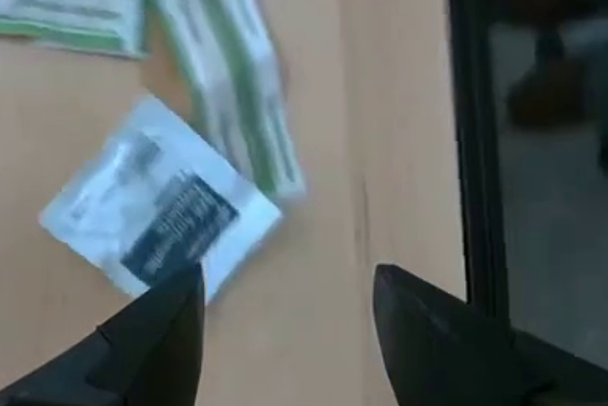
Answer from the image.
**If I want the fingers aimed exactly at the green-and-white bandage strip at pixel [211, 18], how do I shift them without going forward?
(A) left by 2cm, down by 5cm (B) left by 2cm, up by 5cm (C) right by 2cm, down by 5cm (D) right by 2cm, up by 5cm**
B

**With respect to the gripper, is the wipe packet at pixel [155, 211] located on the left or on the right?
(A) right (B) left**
B

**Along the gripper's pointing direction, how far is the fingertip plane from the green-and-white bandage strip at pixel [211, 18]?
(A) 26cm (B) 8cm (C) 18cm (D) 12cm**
B

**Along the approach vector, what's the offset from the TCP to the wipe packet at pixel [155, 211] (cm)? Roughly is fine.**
5cm

